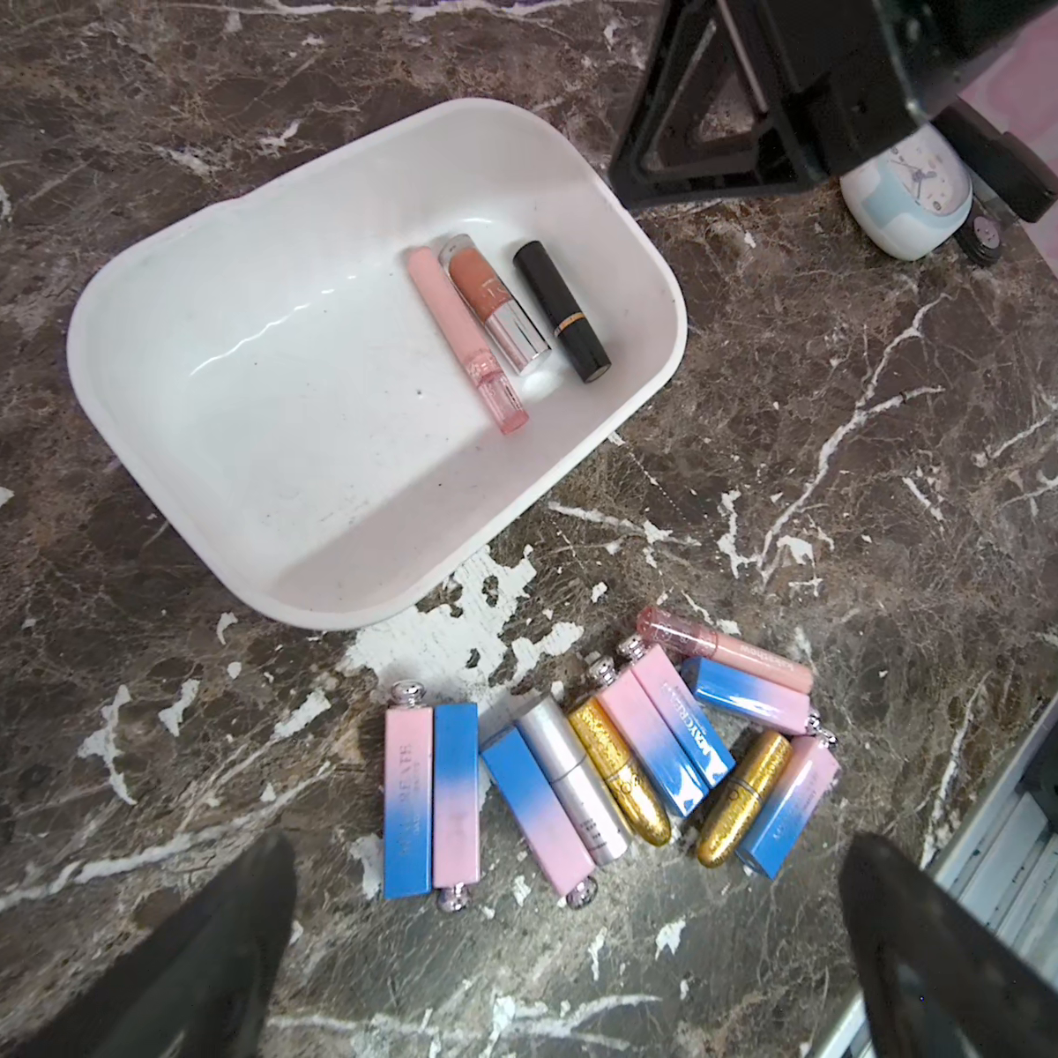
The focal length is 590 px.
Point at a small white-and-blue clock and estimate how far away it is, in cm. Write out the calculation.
Pixel: (904, 196)
Endpoints: (861, 230), (964, 166)
Span in the image = sqrt((964 - 861)**2 + (230 - 166)**2) = 121 px
Real span ~ 9.6 cm
Distance = focal length * real span / span in the image = 590 * 9.6 / 121 = 46.8 cm
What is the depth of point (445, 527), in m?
0.297
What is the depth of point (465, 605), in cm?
29.6
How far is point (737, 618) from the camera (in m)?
0.344
